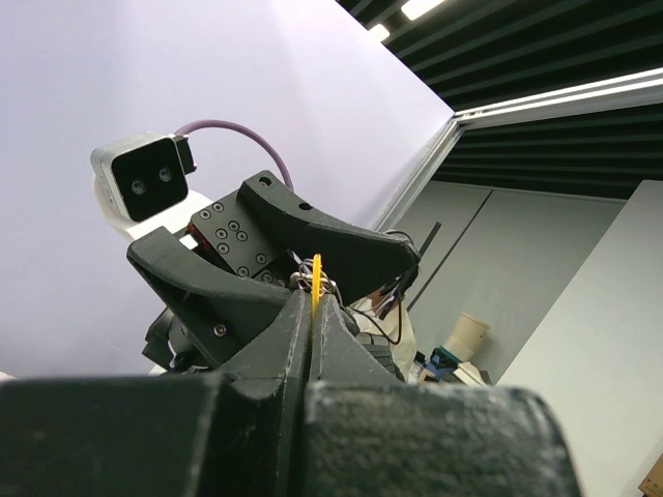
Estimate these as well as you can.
- front-most of pixel (254,82), pixel (505,142): pixel (254,82)
- distance pixel (632,283) to pixel (119,151): 2.7m
- distance from camera to pixel (650,231): 2.4m
- closer to viewer pixel (119,151) vs pixel (58,51): pixel (119,151)
